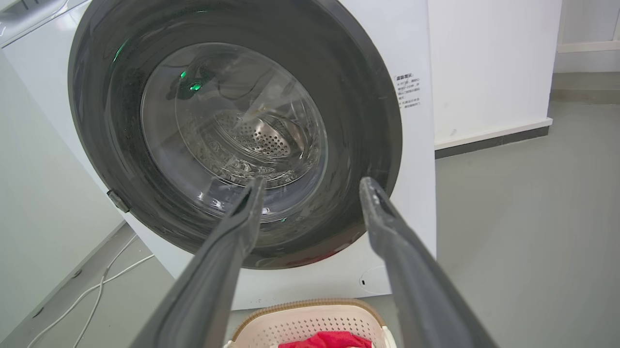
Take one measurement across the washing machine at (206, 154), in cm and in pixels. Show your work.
Physical size ≈ 60.6 cm
Edge pixels: (75, 154), (433, 154)
Size in pixels = 433 − 75 = 358 px
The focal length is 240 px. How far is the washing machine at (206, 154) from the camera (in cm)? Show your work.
Depth = focal length × physical size / size in pixels = 240 × 60.6 / 358 = 40.6 cm
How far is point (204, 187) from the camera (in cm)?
46.7
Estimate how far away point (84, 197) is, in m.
1.102
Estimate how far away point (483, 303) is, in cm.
50.9
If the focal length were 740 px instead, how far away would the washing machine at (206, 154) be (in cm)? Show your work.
Depth = focal length × physical size / size in pixels = 740 × 60.6 / 358 = 125.3 cm
